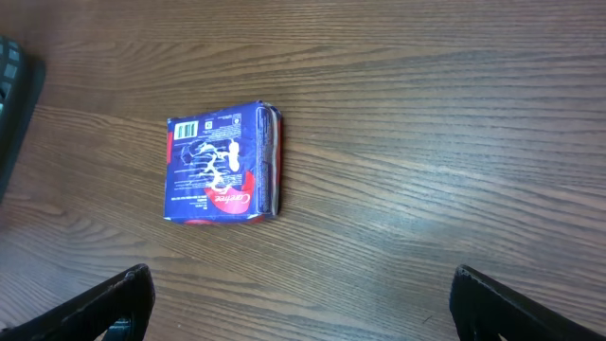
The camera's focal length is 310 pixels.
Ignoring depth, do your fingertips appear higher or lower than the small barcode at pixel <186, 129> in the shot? Lower.
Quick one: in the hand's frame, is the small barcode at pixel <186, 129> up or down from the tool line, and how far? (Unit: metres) 0.030 m down.
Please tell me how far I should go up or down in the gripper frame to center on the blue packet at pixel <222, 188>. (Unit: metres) 0.075 m down.
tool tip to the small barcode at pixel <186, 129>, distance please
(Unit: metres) Approximately 0.288 m.
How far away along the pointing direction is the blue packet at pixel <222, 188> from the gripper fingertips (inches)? Approximately 8.0 in.
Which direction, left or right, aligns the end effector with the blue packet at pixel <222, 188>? Left.
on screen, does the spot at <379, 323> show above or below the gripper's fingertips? Below.
